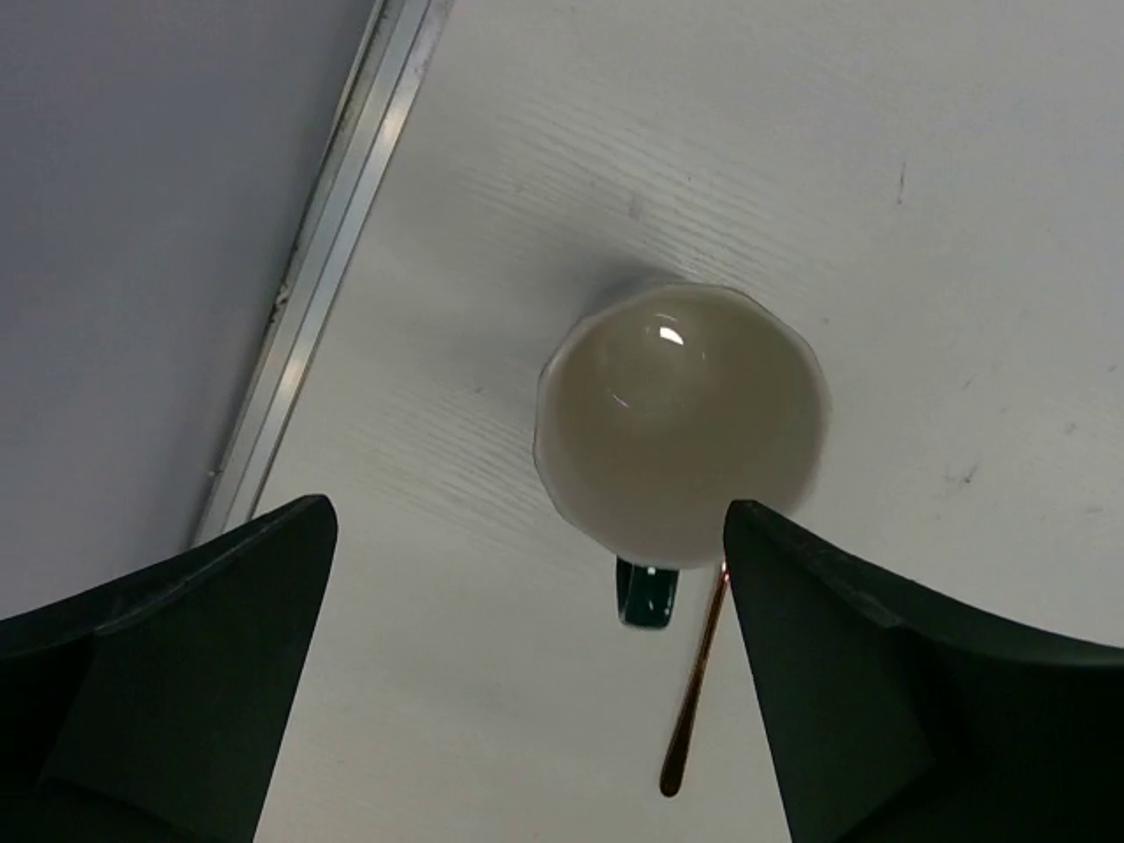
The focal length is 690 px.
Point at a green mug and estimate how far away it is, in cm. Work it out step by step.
Pixel: (682, 422)
Edges: (570, 522), (784, 325)
Span in the image = √((784 - 570)² + (522 - 325)²) = 291 px
Physical span ≈ 8.2 cm
Depth = focal length · physical span / span in the image = 690 · 8.2 / 291 = 19.4 cm
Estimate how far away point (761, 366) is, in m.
0.189
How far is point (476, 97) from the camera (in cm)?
27.4
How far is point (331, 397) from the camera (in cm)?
31.1
